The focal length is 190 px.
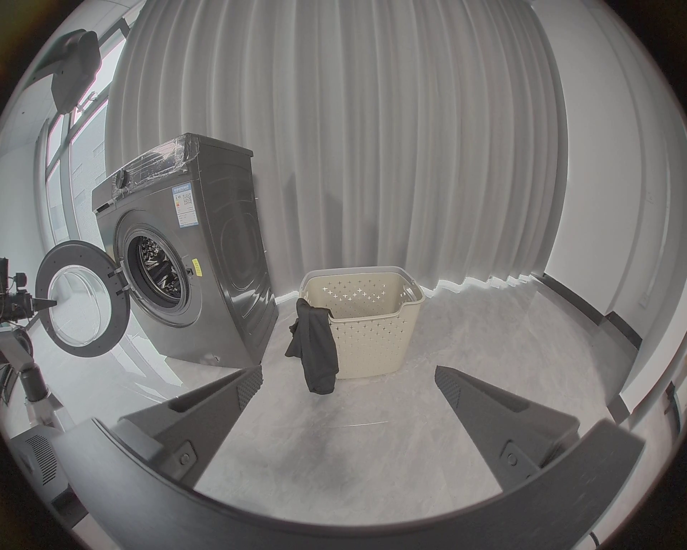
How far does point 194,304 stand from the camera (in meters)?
0.51

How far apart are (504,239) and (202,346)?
1.84 m

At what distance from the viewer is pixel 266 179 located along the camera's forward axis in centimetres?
84.0

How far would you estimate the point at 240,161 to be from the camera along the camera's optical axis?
22.13 inches

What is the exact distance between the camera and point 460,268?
114.0cm

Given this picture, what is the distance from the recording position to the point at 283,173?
33.92 inches

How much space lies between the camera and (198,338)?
0.58 m

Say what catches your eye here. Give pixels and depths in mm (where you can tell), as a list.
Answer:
- cream laundry basket [372, 314]
- grey front-loading washing machine [194, 250]: 424 mm
- black garment [314, 351]: 487 mm

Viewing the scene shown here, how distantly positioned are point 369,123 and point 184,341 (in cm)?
127.4

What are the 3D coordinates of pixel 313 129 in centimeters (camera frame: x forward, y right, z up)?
(76.7, -14.6, 71.8)

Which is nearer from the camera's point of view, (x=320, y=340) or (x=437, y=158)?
(x=320, y=340)

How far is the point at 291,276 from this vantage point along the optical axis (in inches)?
45.06

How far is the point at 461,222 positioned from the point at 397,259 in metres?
0.47

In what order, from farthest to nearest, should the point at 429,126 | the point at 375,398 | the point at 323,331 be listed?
the point at 429,126, the point at 375,398, the point at 323,331

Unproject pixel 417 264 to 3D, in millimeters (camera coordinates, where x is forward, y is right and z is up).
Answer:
(1097, 457, 59)

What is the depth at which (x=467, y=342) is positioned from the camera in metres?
0.77

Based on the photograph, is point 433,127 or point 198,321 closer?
point 198,321

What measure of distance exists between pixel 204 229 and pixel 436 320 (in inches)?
42.41
